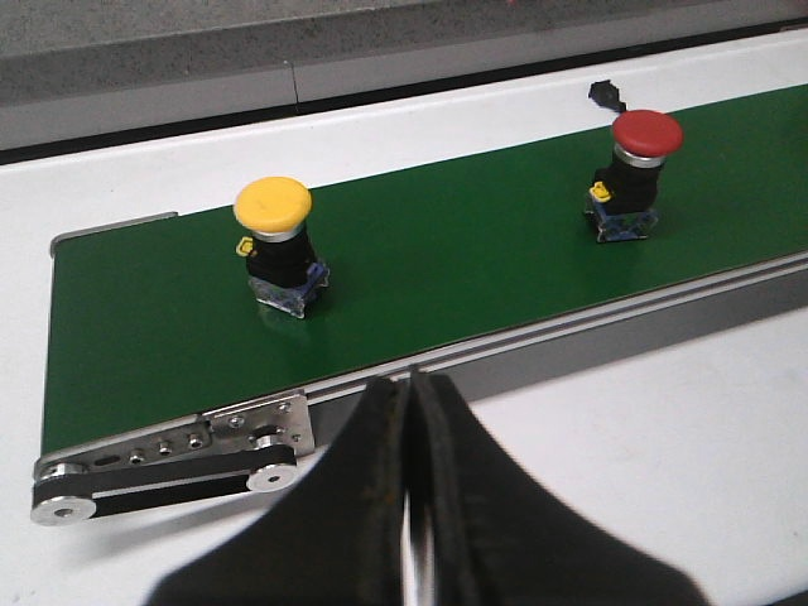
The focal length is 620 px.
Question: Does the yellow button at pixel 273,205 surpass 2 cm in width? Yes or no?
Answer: Yes

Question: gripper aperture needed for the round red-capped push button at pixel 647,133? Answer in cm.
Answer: 3.5

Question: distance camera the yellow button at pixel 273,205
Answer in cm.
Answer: 30.1

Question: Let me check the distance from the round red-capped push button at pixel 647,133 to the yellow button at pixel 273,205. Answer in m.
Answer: 0.203

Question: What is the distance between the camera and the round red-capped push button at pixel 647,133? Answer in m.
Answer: 0.337

